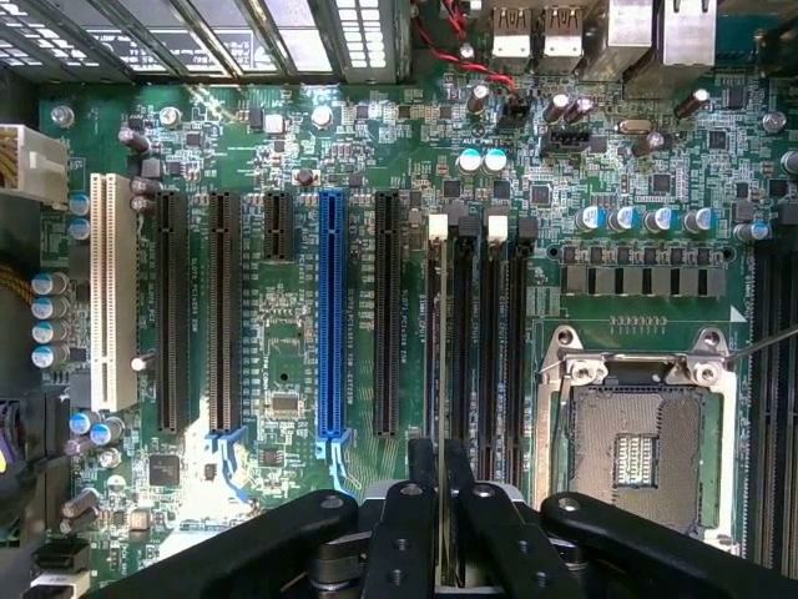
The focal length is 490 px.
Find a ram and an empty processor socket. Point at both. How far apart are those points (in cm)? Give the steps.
Ram: pixel (438, 376), depth ≈ 18.8 cm
Empty processor socket: pixel (636, 437), depth ≈ 18.7 cm
Gap across the image ≈ 8.0 cm
Depth gap = 18.8 - 18.7 = 0.1 cm
Total distance = √(gap across the image² + depth gap²) = √(8.0² + 0.1²) = 8.0 cm
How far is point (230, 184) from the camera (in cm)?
18.9
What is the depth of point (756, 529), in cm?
18.7
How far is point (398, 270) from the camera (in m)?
0.185
